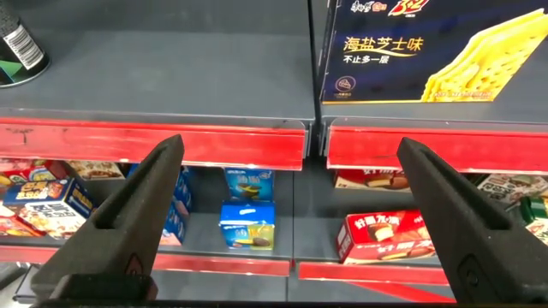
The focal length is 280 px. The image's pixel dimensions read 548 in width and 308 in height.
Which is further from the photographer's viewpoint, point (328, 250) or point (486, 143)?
point (328, 250)

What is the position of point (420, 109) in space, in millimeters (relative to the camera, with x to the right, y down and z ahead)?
(129, -38, 245)

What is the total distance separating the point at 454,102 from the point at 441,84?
0.028 meters

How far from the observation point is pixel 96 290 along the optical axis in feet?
0.200

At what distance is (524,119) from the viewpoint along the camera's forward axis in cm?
23.6

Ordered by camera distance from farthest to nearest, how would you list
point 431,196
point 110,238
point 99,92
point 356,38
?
point 99,92
point 356,38
point 431,196
point 110,238

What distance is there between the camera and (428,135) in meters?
0.237

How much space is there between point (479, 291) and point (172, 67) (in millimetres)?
288

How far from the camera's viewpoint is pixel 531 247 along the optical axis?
0.236 ft

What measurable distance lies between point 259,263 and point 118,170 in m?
0.364

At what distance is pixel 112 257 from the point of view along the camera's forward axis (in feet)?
0.223

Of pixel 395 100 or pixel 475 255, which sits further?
pixel 395 100

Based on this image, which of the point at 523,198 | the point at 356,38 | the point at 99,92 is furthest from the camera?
the point at 523,198

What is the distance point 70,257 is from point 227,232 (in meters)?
0.444

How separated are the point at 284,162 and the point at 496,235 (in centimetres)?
18.8

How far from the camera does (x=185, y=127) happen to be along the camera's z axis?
244 mm

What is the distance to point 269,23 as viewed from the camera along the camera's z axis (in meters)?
0.333

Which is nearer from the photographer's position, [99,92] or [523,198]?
[99,92]

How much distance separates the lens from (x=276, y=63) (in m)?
0.287

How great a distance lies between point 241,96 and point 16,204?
46.0cm

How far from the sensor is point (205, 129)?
0.243 m

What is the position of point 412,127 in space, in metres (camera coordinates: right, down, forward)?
(0.120, -0.021, 0.240)

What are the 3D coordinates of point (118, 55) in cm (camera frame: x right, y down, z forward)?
(-16.3, -10.3, 29.8)
